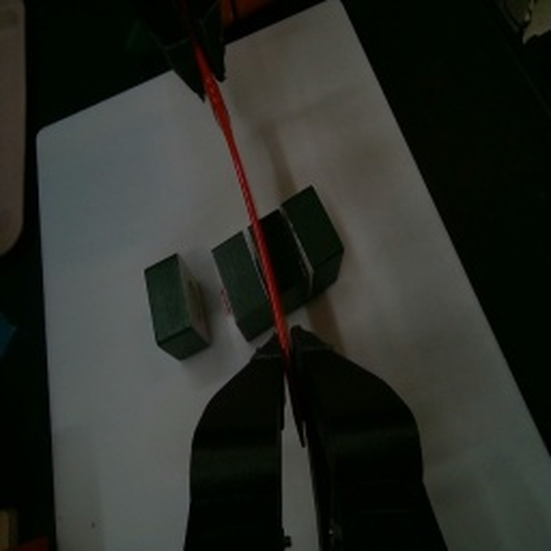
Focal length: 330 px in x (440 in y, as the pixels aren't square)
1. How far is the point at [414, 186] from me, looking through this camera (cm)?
Roughly 19.7 cm from the viewpoint.
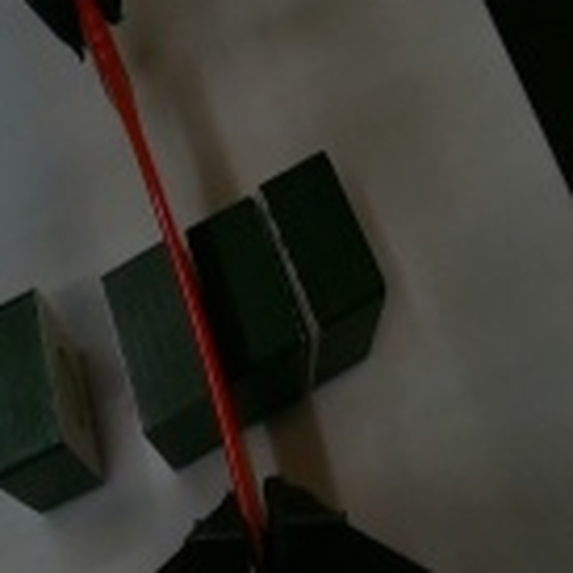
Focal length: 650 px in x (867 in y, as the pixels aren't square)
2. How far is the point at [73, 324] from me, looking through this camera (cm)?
Roughly 18.6 cm from the viewpoint.
